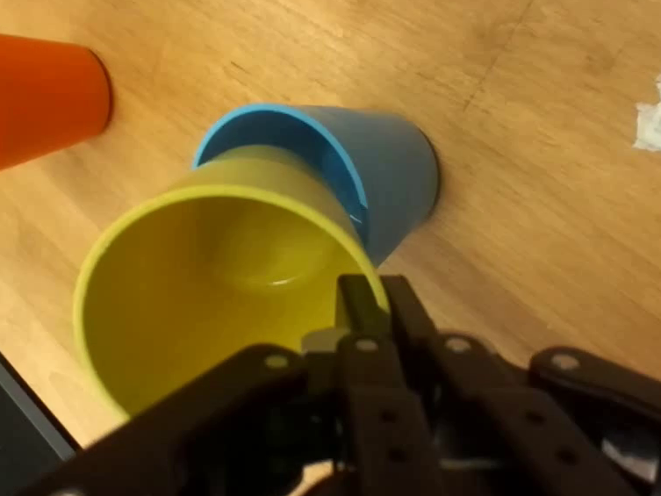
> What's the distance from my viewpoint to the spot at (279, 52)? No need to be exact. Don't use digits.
Thirty centimetres
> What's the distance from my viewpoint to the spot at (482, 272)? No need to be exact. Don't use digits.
Twenty-eight centimetres
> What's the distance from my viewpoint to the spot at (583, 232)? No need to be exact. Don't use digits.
Twenty-five centimetres
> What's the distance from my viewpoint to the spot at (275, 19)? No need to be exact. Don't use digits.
Thirty centimetres
